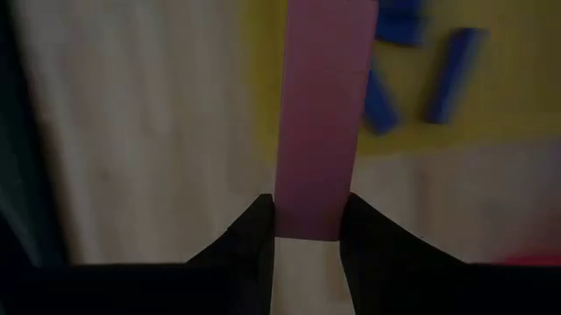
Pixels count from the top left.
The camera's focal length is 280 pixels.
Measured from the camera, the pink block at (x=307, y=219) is 9.6 cm away.
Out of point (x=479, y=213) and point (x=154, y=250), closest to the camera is point (x=479, y=213).
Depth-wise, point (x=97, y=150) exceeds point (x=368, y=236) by 23.2 cm.
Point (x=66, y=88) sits 30.1 cm from the camera.
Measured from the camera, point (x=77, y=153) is 31.1 cm away.
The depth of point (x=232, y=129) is 27.9 cm.
